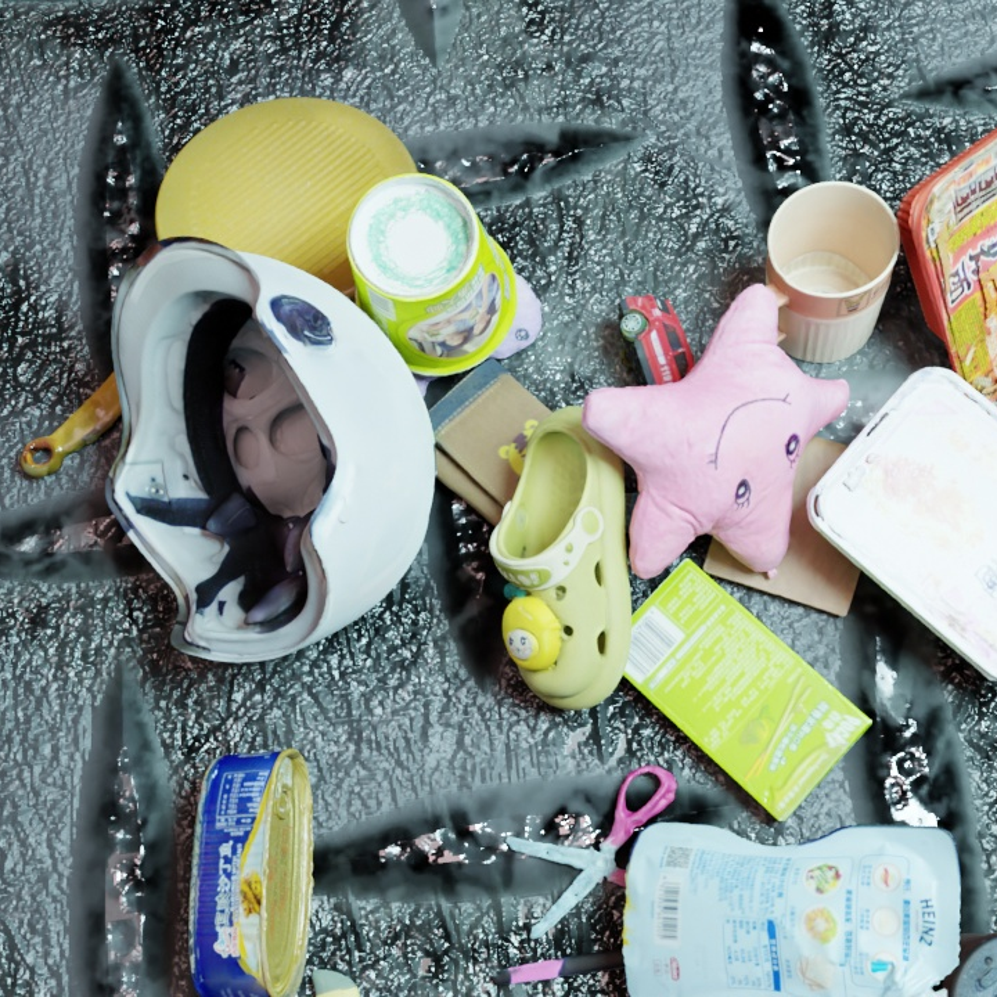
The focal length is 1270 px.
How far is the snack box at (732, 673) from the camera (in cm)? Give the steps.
Endpoints: (643, 602), (828, 772)
True span ≈ 15.9 cm
Span in the image = √((828 - 643)² + (772 - 602)²) = 251 px
Depth = focal length × true span / span in the image = 1270 × 15.9 / 251 = 80.5 cm
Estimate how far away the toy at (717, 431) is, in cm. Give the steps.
Endpoints: (756, 284), (756, 572)
True span ≈ 18.1 cm
Span in the image = 572 - 284 = 288 px
Depth = focal length × true span / span in the image = 1270 × 18.1 / 288 = 79.8 cm
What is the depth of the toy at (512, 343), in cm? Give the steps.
Endpoints: (424, 394), (532, 289)
True span ≈ 10.6 cm
Span in the image = √((532 - 424)² + (394 - 289)²) = 151 px
Depth = focal length × true span / span in the image = 1270 × 10.6 / 151 = 89.2 cm
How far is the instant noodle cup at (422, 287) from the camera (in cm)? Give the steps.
Endpoints: (370, 189), (488, 358)
True span ≈ 13.2 cm
Span in the image = √((488 - 370)² + (358 - 189)²) = 206 px
Depth = focal length × true span / span in the image = 1270 × 13.2 / 206 = 81.4 cm
